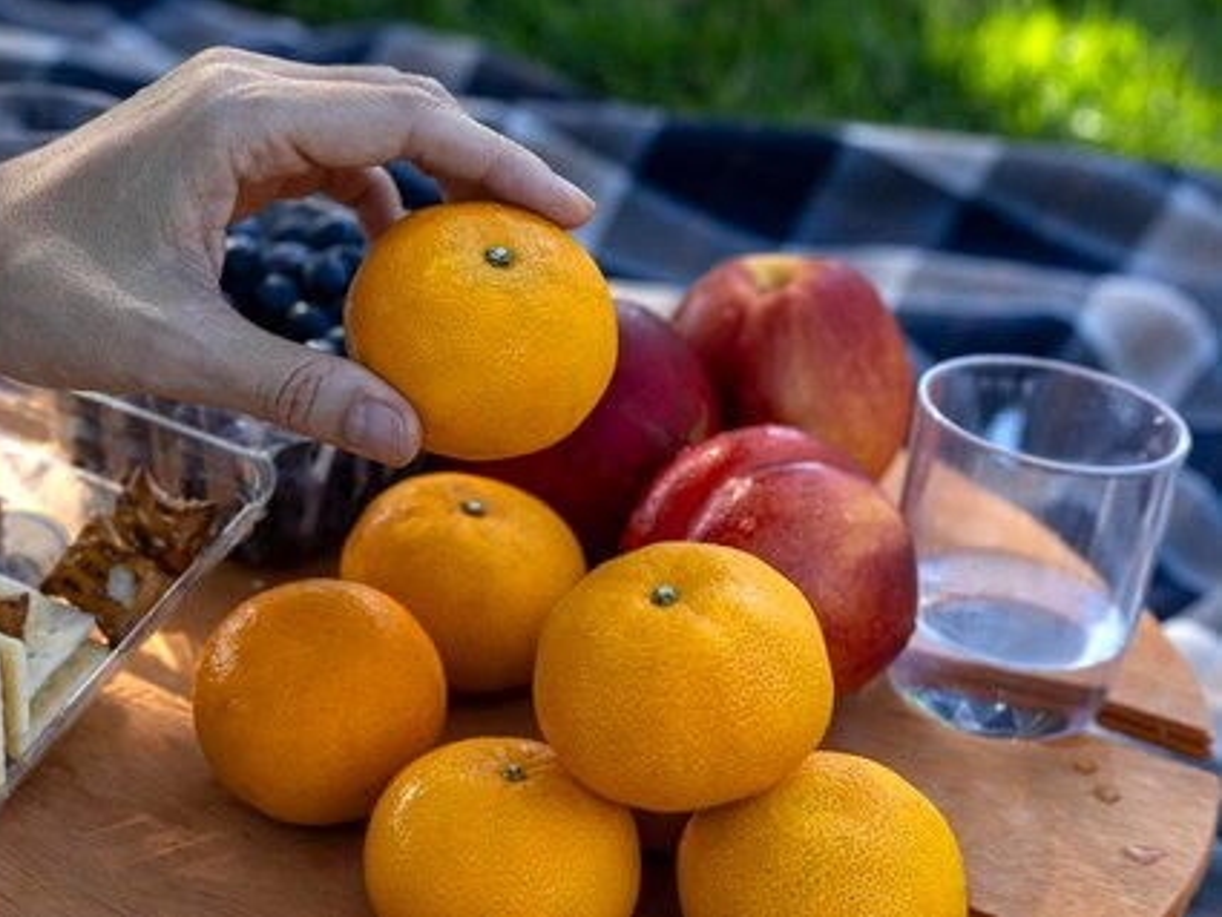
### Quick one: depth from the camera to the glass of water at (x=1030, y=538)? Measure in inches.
About 29.7 in.

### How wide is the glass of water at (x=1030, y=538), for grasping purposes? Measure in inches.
roughly 2.4 in

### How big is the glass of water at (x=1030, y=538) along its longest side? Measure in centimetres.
around 9.2 cm

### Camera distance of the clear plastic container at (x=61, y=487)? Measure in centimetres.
77.2 cm, roughly.

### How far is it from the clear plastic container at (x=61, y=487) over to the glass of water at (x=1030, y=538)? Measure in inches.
Approximately 9.6 in.

